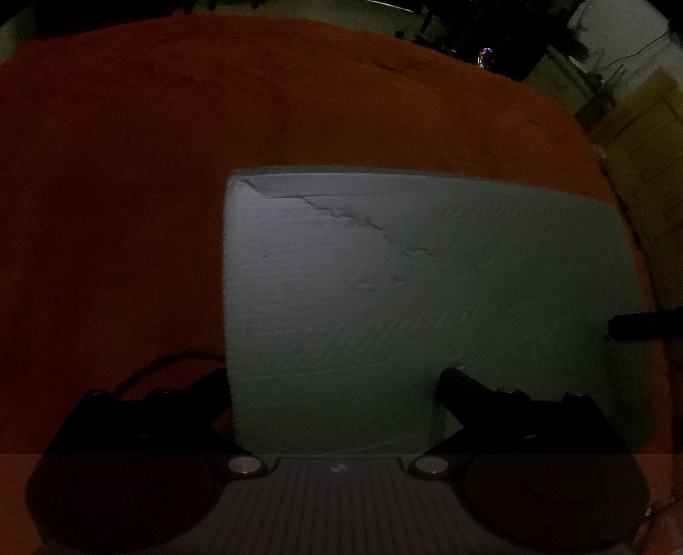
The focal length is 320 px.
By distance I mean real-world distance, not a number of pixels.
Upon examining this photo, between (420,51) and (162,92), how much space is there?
2.023 ft

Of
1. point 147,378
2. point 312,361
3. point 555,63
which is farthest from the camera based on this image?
point 555,63

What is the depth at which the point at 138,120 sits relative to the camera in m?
0.343

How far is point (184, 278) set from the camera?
28.9cm

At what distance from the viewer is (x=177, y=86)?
384 millimetres

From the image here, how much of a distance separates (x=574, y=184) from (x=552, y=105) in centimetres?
44.0

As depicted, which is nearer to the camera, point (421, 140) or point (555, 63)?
point (421, 140)

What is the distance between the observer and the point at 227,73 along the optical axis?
1.372 feet

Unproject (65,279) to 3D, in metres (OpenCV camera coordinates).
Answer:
(-0.295, -0.021, 0.249)

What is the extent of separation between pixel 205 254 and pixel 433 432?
0.267 meters

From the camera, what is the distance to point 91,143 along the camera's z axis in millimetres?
311

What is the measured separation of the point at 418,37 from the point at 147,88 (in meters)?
1.993

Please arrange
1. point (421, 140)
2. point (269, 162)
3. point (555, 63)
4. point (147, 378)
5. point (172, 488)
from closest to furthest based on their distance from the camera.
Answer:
point (172, 488) → point (147, 378) → point (269, 162) → point (421, 140) → point (555, 63)

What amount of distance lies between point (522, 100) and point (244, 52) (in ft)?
2.424

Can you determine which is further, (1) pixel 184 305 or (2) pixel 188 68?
(2) pixel 188 68

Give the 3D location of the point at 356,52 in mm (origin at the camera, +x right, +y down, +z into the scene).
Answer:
(34, -523, 532)

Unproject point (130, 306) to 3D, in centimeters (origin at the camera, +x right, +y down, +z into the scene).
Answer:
(-20.4, 0.7, 26.4)

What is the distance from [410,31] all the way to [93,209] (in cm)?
235.3

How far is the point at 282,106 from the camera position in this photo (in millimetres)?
408

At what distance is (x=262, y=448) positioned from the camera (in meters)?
0.112

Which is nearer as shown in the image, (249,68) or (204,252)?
(204,252)

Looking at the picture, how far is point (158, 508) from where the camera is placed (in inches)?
1.62

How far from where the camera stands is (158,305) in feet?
0.896
